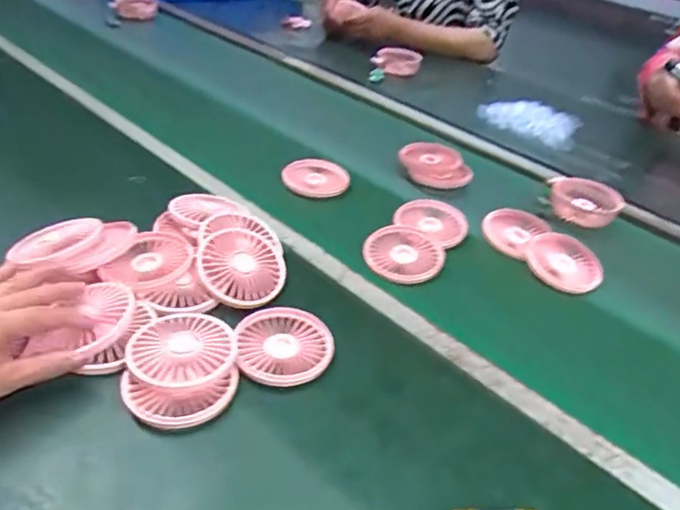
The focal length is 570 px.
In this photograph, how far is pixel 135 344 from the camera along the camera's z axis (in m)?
0.470

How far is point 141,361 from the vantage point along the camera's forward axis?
453 mm

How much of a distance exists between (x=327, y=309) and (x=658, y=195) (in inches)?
26.01

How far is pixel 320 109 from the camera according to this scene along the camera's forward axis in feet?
3.040

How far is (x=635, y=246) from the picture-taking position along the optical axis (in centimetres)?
77.6

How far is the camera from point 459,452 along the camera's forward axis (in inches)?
17.32

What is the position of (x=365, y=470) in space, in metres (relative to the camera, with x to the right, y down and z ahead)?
(0.019, 0.162, 0.426)

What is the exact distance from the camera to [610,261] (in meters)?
0.786

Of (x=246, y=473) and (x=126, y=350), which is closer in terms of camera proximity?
(x=246, y=473)

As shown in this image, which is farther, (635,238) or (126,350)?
(635,238)

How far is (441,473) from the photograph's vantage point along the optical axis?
42.8 cm

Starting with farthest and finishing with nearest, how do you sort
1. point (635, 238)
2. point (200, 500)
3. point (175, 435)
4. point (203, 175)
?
point (635, 238), point (203, 175), point (175, 435), point (200, 500)

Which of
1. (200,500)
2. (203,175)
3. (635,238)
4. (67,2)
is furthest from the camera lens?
(67,2)

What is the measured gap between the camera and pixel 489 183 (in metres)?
0.823

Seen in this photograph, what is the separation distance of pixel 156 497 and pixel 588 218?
2.139 ft

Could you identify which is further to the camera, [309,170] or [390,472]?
[309,170]

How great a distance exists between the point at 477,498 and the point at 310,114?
0.672 meters

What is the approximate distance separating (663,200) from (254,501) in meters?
0.830

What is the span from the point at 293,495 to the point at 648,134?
1.030m

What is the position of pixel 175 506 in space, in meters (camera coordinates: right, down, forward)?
(-0.112, 0.172, 0.387)

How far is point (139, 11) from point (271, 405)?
0.838 metres

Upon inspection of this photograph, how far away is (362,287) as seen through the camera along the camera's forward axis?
593mm

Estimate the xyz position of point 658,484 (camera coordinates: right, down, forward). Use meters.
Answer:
(0.255, 0.184, 0.454)
